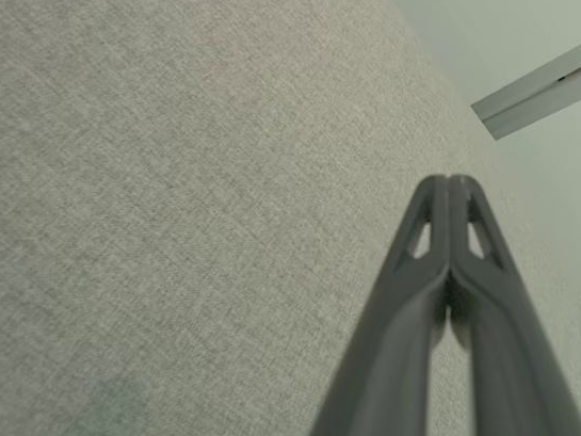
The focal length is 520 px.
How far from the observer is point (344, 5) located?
0.331 meters

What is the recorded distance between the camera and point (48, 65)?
18.9 centimetres

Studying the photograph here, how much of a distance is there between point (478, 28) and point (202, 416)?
0.656 meters

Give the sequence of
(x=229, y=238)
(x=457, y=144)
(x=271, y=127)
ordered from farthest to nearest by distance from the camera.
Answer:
(x=457, y=144) > (x=271, y=127) > (x=229, y=238)

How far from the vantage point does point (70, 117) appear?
0.188 m

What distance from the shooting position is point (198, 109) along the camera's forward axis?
8.66 inches

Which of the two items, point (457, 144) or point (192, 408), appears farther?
point (457, 144)

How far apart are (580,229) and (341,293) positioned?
2.427 ft

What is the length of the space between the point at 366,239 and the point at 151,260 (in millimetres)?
104

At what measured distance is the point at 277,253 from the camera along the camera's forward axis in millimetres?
219

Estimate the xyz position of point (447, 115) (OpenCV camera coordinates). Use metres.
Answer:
(0.117, -0.077, 0.376)

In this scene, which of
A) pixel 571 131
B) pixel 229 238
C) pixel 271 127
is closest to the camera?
pixel 229 238

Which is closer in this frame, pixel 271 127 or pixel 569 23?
pixel 271 127

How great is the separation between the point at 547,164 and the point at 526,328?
79.2 centimetres

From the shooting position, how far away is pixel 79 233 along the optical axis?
0.583 feet

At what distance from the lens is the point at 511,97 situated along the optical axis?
715 millimetres

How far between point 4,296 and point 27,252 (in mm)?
13

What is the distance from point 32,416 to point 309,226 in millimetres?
117

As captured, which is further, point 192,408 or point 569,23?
point 569,23

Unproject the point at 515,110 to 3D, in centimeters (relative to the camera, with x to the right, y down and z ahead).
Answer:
(33.6, -16.2, 72.6)

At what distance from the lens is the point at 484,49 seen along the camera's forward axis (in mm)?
688

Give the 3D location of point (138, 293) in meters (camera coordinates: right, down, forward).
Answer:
(-0.045, 0.023, 0.182)

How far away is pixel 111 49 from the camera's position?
8.08 inches
